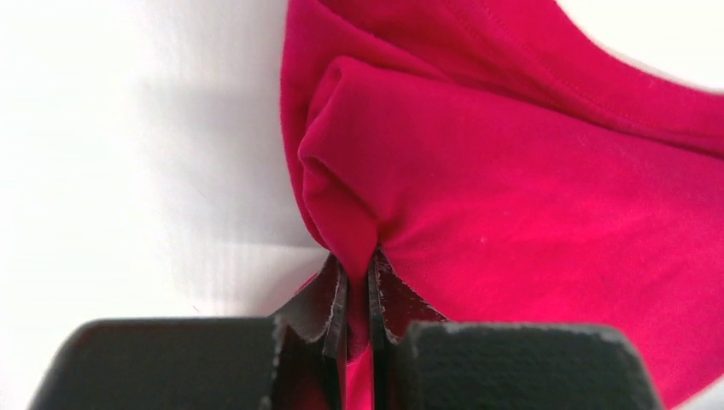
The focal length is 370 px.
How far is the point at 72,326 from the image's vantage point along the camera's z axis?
0.589 feet

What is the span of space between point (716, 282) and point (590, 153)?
108mm

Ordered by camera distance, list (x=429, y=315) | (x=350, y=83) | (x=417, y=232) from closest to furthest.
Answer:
(x=429, y=315) → (x=350, y=83) → (x=417, y=232)

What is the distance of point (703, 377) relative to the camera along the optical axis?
20.5cm

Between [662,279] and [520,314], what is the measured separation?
0.071 meters

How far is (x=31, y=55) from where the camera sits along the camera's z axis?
0.413 ft

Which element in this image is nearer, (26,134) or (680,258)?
(26,134)

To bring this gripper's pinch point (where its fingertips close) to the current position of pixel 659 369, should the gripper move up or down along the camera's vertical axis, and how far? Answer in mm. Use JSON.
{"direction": "down", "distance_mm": 72}

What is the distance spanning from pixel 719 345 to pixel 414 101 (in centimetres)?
21.9

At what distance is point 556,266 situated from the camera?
16.5 centimetres

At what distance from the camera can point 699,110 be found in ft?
0.454

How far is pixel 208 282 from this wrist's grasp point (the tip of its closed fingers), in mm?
74

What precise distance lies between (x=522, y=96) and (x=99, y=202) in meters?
0.173

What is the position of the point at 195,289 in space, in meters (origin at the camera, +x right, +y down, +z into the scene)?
(-0.079, 0.038, 0.170)

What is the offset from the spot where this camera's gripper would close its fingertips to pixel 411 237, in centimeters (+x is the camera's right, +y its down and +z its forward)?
(2.0, -0.6, 0.1)

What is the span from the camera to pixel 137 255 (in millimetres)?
161

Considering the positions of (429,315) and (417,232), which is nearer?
(429,315)

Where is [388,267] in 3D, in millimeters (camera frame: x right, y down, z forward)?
(7, 19, 115)

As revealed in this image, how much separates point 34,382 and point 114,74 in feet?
0.588

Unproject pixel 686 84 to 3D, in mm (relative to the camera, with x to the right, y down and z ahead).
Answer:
(125, -47, 138)

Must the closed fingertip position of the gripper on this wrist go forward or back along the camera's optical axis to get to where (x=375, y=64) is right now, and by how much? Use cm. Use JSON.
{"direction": "back", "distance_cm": 2.3}

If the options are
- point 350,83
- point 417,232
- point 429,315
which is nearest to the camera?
point 429,315

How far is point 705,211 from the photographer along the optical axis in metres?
0.156

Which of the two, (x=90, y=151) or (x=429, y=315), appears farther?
(x=90, y=151)

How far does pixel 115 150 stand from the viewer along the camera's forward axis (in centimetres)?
14.1

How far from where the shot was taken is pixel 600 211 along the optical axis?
15.3cm

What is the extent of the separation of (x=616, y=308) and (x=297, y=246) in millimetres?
160
